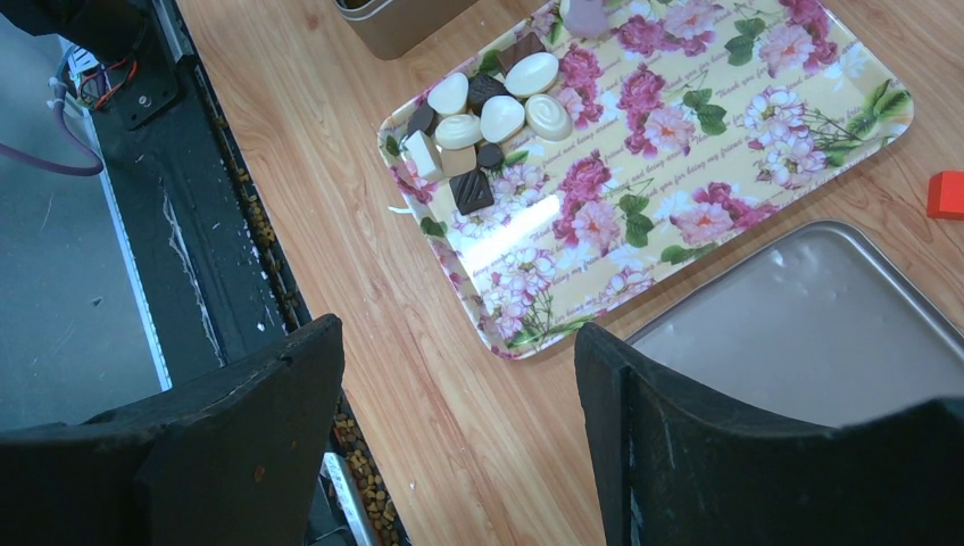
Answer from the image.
### How far to the left or right of where the gripper is pointing is the red block in m? Tell me briefly.
0.27 metres to the right, more or less.

### How far to the left or right of where the gripper is pointing is the floral tray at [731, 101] in m? Tell me briefly.
0.17 metres to the right, more or less.

### Work out how far the floral tray is from the camera's viewpoint. (in m) Tell me briefly.
Roughly 0.32 metres.

### Is the chocolate at [470, 184] on the gripper's line, within 0.043 metres?
No

### how much further does the gripper need to advance to be level with the chocolate at [470, 184]
(in m) Tell me briefly.
Approximately 0.19 metres.

